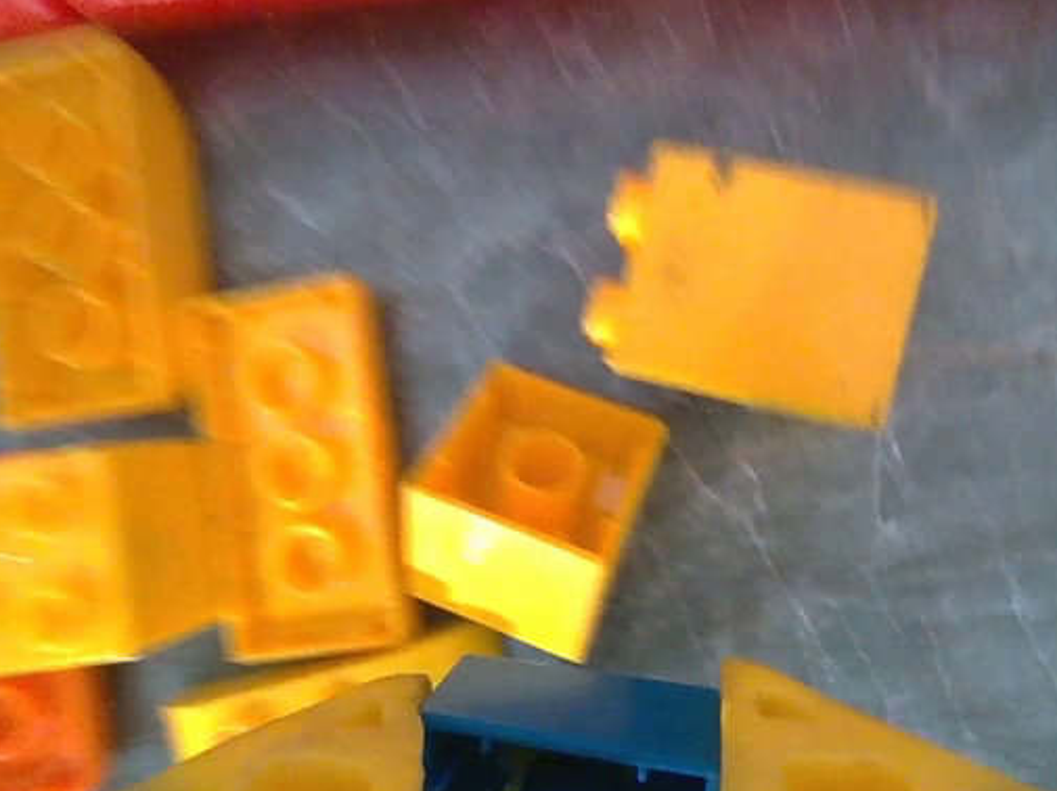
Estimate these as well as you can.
<question>Estimate the width of the yellow lego at (x=767, y=294): is it above 2 cm? Return a boolean.</question>
<answer>True</answer>
<question>Would carrying the blue lego at (x=572, y=779) to the yellow brick at (x=74, y=157) move it farther from the camera or closer to the camera?</question>
<answer>farther</answer>
<question>Within the camera frame, is the yellow brick at (x=74, y=157) situated up or down from the blue lego at (x=572, y=779)?</question>
<answer>up</answer>
